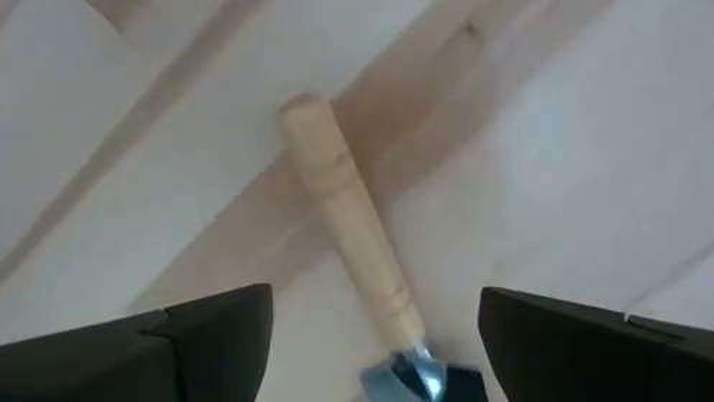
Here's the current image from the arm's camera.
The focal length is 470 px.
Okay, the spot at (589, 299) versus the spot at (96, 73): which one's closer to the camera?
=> The spot at (96, 73)
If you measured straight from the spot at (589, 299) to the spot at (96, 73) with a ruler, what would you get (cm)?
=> Approx. 19.2 centimeters
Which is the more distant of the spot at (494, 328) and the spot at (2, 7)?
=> The spot at (2, 7)
